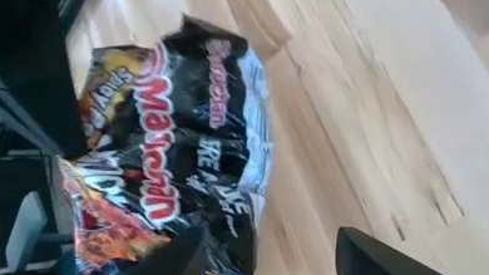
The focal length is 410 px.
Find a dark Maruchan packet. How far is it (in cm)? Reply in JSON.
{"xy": [169, 175], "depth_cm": 15.8}
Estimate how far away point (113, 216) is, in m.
0.165
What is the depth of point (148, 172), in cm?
15.9
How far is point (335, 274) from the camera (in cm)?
27.2
